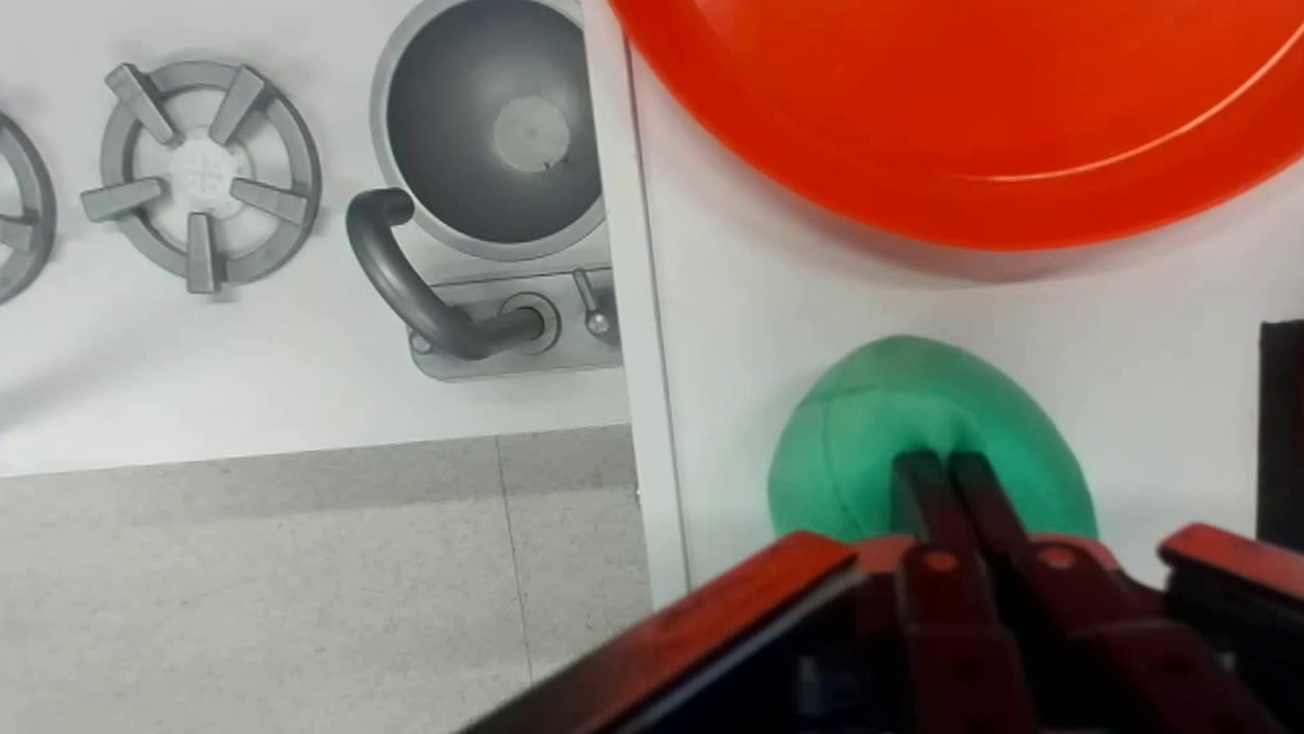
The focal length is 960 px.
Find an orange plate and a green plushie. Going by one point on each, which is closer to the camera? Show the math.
Orange plate: at (1007, 97), depth ≈ 20.2 cm
Green plushie: at (914, 396), depth ≈ 16.9 cm
Compare the depths: 16.9 < 20.2
Closer: green plushie
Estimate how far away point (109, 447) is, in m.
0.612
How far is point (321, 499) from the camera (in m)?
1.076
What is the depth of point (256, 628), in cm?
110.5
